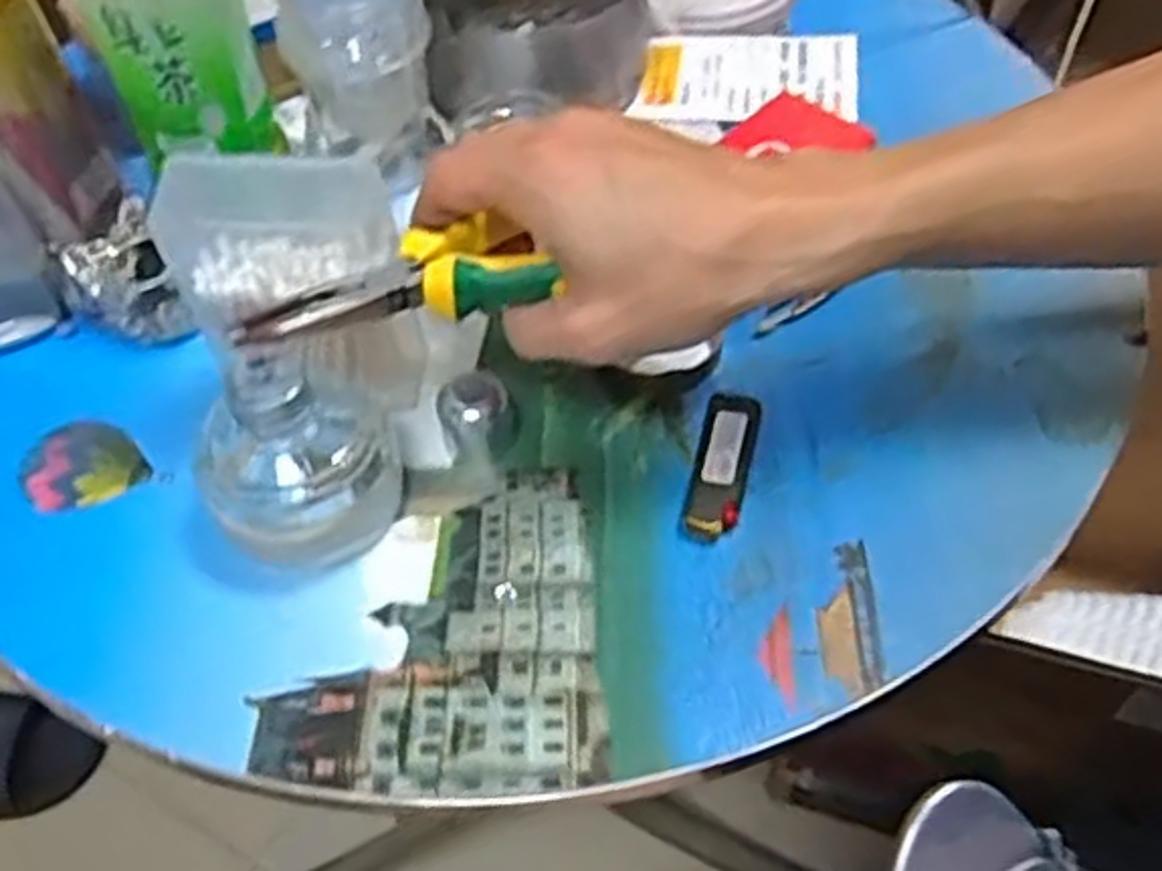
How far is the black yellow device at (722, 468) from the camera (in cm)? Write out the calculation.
Opposite edges: (739, 394), (704, 542)
Actual size ≈ 6.0 cm
Size in the image = √((739 − 704)² + (542 − 394)²) = 152 px
Focal length ≈ 1150 px
Distance from the camera = focal length × actual size / size in the image = 1150 × 6.0 / 152 = 45.4 cm
